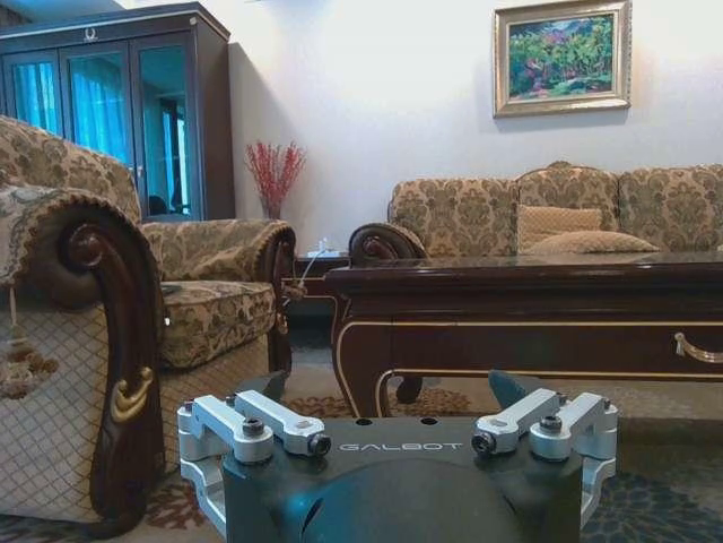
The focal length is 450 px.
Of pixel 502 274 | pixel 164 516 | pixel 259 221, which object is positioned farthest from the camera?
pixel 259 221

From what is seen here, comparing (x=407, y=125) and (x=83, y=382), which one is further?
(x=407, y=125)

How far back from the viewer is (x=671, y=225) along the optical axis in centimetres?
234.5

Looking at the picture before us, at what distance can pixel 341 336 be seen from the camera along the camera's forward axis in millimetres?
876

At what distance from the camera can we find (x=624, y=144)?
2.694 meters

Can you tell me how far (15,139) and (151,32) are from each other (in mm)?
1849

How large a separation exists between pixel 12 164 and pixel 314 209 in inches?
75.55

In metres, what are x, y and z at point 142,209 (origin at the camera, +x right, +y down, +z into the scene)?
(-1.427, -0.439, 2.865)

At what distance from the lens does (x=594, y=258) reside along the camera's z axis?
930 millimetres

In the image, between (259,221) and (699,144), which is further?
(699,144)

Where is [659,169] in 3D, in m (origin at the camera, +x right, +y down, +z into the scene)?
(1.640, -0.602, 2.448)

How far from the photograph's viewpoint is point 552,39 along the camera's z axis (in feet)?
8.926

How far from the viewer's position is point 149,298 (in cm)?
93.5

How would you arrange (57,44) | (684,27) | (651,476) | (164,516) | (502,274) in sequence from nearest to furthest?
(502,274) → (164,516) → (651,476) → (684,27) → (57,44)

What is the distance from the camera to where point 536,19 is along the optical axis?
2.732m

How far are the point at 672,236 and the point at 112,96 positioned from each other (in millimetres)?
3482

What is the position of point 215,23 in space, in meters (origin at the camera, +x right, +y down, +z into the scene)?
(-0.973, -1.668, 2.896)

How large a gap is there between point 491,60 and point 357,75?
0.871 m

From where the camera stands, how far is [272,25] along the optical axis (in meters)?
3.060

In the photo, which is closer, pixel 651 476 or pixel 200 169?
pixel 651 476

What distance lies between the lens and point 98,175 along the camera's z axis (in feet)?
5.315

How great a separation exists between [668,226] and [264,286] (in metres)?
2.162

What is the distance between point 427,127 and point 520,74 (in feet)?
2.131
